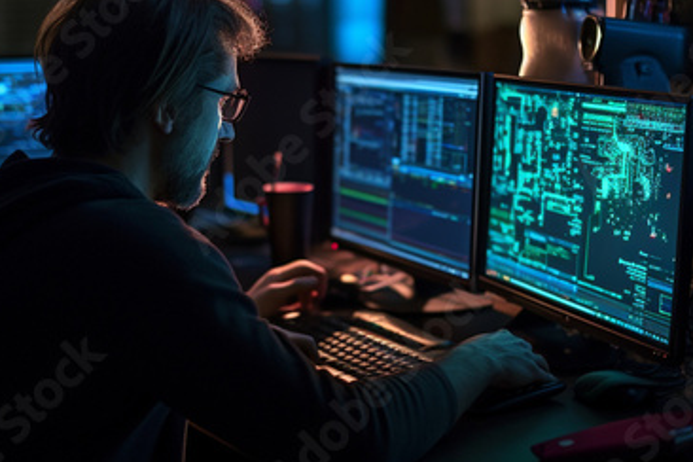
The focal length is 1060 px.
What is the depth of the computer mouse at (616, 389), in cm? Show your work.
Endpoints: (573, 386), (657, 391)
Real size ≈ 11.3 cm
Size in the image = √((657 − 573)² + (391 − 386)²) = 84 px
Distance = focal length × real size ÷ size in the image = 1060 × 11.3 ÷ 84 = 142.6 cm
